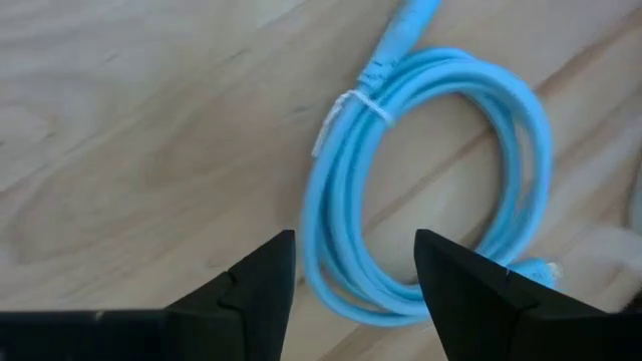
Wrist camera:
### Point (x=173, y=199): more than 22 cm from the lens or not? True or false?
False.

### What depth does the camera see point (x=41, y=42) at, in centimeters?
Approximately 9.2 cm.

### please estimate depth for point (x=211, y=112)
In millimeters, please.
Approximately 114 mm.

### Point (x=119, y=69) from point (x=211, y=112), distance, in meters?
Approximately 0.030 m.

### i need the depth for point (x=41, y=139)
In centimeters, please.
Approximately 9.7 cm.

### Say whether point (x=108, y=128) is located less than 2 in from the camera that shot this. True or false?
False.

